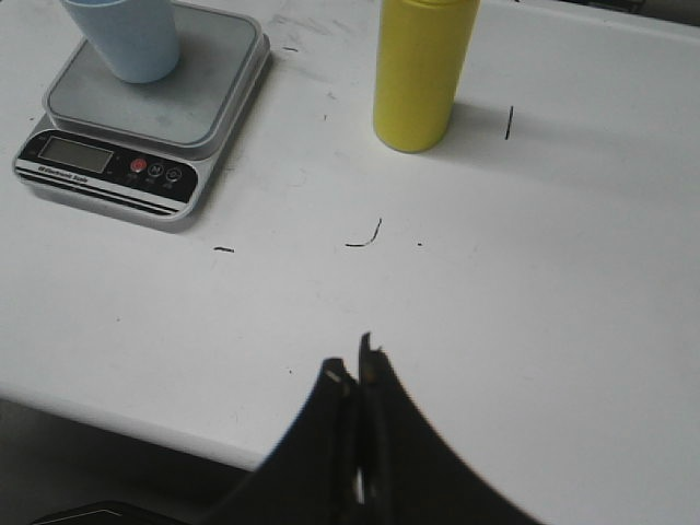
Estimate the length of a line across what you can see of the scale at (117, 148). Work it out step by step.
Physical size ≈ 14.9 cm
Opposite edges: (62, 68), (228, 145)
Size in the image = √((228 - 62)² + (145 - 68)²) = 183 px
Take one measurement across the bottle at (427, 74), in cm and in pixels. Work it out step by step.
Physical size ≈ 6.1 cm
Opposite edges: (377, 69), (458, 77)
Size in the image = √((458 - 377)² + (77 - 69)²) = 81 px
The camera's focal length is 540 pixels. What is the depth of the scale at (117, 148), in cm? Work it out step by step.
Distance = focal length × physical size / size in the image = 540 × 14.9 / 183 = 44.0 cm
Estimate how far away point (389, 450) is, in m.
0.077
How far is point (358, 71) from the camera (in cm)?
48.9
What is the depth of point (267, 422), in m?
0.346
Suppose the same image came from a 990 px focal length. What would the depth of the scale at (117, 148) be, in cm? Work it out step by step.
Distance = focal length × physical size / size in the image = 990 × 14.9 / 183 = 80.6 cm
